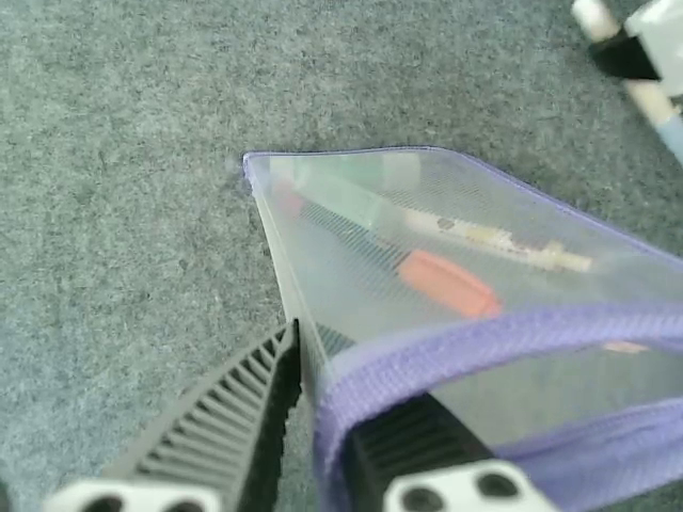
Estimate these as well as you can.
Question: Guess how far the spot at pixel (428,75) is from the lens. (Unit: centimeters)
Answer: around 29.7 cm

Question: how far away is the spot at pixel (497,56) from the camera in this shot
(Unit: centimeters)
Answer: around 30.3 cm

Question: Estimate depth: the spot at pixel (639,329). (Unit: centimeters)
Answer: around 9.9 cm

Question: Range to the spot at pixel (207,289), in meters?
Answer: around 0.271 m

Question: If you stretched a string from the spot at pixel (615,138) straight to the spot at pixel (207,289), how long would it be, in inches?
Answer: around 10.6 in

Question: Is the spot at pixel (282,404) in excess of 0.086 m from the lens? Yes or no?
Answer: yes

